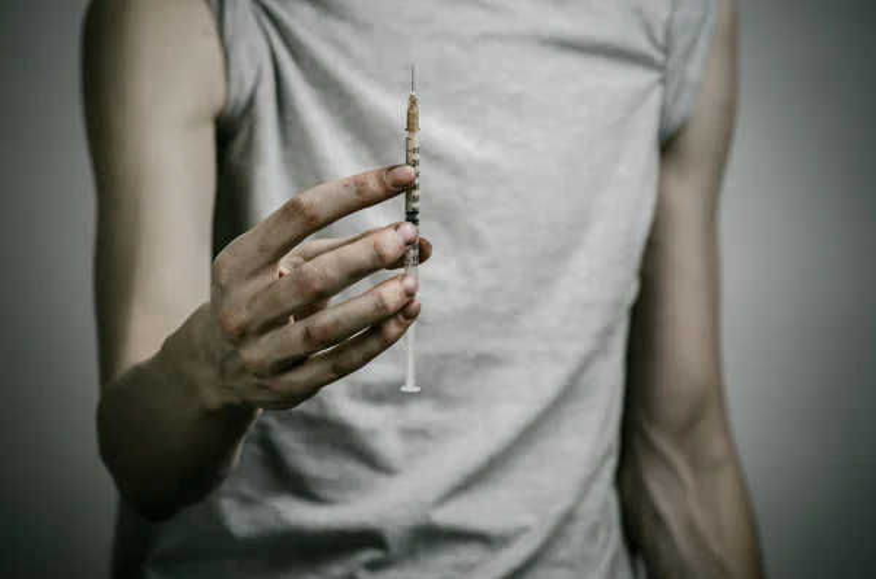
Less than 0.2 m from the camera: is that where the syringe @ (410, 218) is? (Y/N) N.
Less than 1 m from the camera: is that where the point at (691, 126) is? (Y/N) Y.
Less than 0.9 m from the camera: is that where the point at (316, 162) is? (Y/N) Y.
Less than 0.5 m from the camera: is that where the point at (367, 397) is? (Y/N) N.
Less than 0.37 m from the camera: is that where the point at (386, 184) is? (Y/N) N.
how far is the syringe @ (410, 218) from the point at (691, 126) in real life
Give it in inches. 9.7 in.
